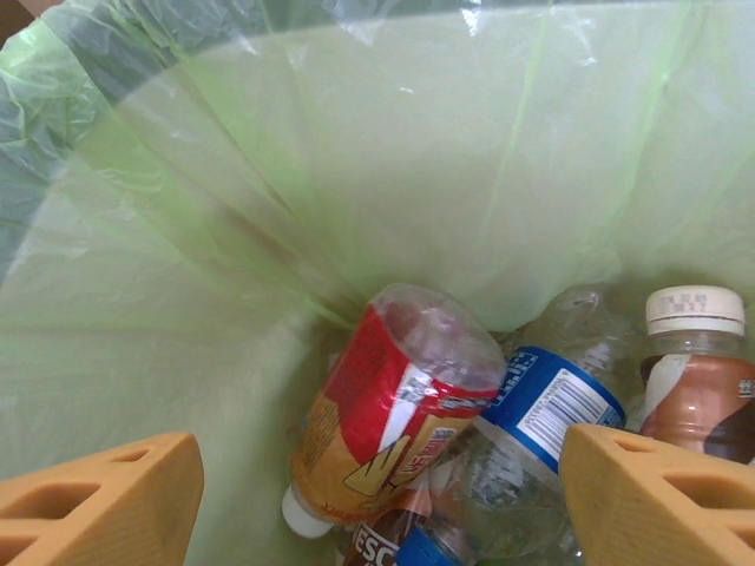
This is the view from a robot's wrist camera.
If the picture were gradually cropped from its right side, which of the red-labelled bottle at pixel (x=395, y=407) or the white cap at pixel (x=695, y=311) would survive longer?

the red-labelled bottle

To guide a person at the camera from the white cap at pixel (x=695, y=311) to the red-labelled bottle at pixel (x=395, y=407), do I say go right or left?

left

